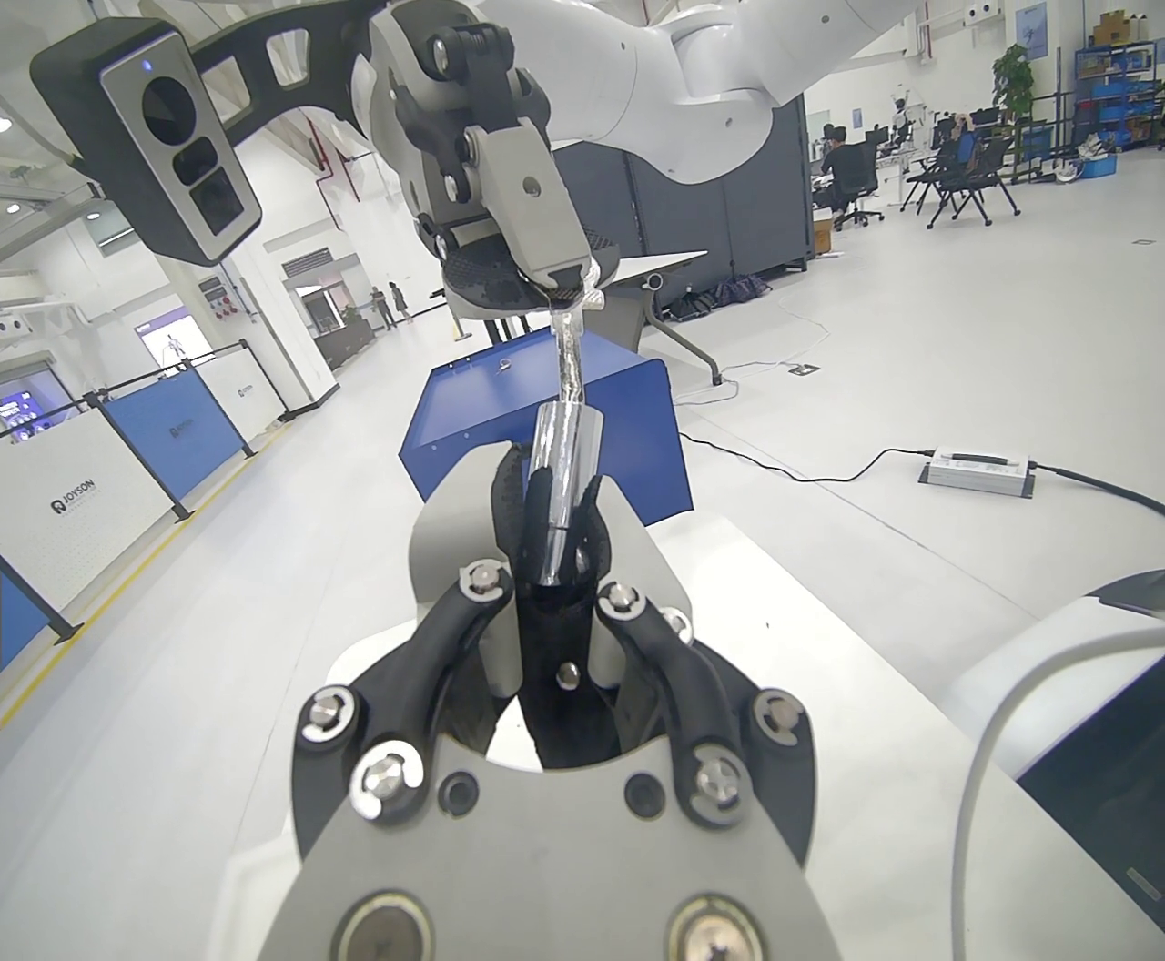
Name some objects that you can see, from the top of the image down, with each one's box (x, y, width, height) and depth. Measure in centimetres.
1. dark gray partition: [555, 97, 258, 207], 403.0 cm
2. black folding chair: [927, 131, 61, 98], 397.2 cm
3. black folding chair: [952, 137, 69, 90], 389.0 cm
4. black office chair: [832, 140, 53, 90], 520.5 cm
5. black folding chair: [900, 140, 57, 76], 450.7 cm
6. cardboard box: [814, 216, 19, 39], 466.2 cm
7. blue storage shelf: [400, 329, 292, 195], 75.4 cm
8. white barrier panel: [198, 349, 88, 92], 486.3 cm
9. blue barrier panel: [106, 370, 135, 129], 379.3 cm
10. white power adapter: [919, 448, 116, 50], 120.3 cm

